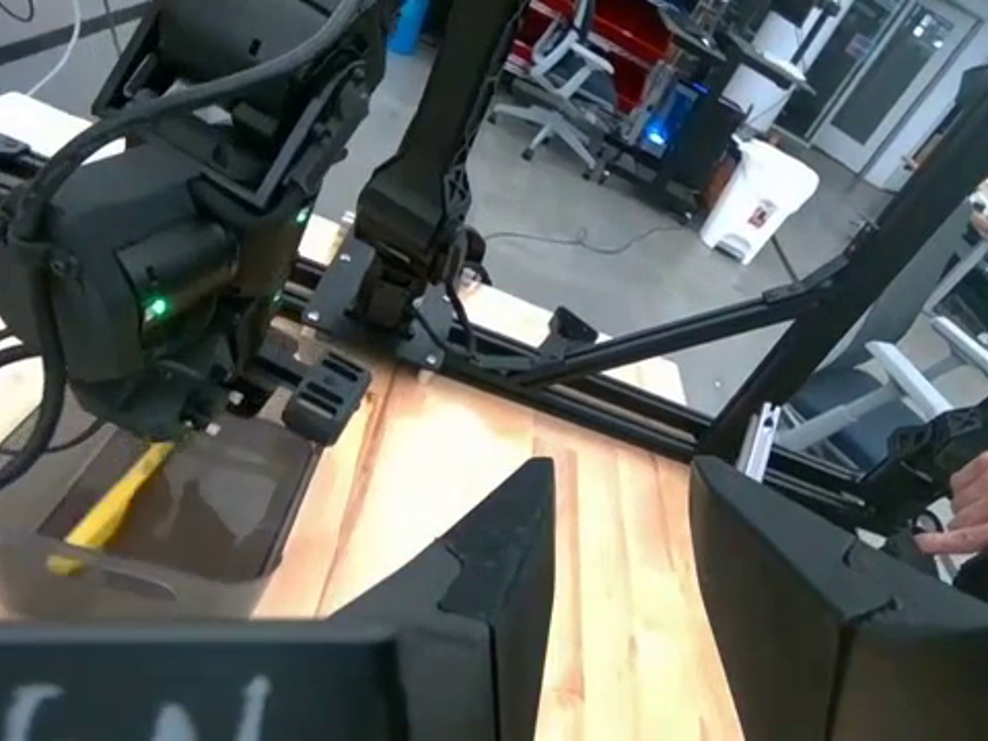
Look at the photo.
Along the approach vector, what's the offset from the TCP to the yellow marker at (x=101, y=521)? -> That'd be 22.3 cm.
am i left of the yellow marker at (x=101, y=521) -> no
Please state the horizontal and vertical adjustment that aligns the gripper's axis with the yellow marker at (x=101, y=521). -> Go 27.3 cm left and 14.8 cm down.
